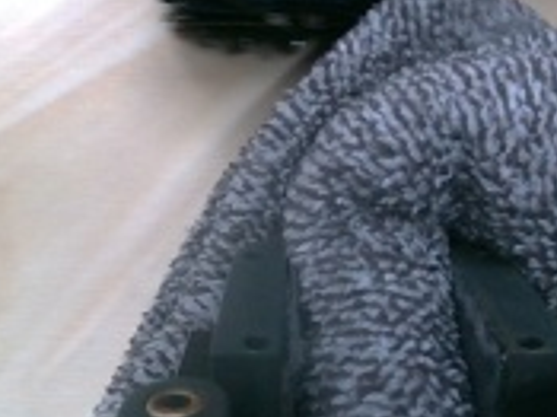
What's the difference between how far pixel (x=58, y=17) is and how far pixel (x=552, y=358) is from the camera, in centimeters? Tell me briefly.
The additional distance from the camera to pixel (x=58, y=17), beyond pixel (x=552, y=358), is 9.7 centimeters.
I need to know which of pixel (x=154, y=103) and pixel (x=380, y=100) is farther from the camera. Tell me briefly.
Comparing pixel (x=154, y=103) with pixel (x=380, y=100), the object at greater depth is pixel (x=154, y=103).
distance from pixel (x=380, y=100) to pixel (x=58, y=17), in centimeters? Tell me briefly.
Pixel (x=380, y=100) and pixel (x=58, y=17) are 10.3 centimeters apart.
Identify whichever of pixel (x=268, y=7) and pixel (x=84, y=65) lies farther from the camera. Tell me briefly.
Depth comparison of pixel (x=268, y=7) and pixel (x=84, y=65): the farther is pixel (x=84, y=65).
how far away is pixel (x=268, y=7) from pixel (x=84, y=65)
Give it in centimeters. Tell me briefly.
The direct distance between pixel (x=84, y=65) and pixel (x=268, y=7) works out to 4.9 centimeters.
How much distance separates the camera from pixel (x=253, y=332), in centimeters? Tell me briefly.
From the lens, pixel (x=253, y=332) is about 7.6 centimeters away.
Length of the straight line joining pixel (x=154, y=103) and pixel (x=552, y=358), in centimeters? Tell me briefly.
Between pixel (x=154, y=103) and pixel (x=552, y=358), the distance is 10.8 centimeters.
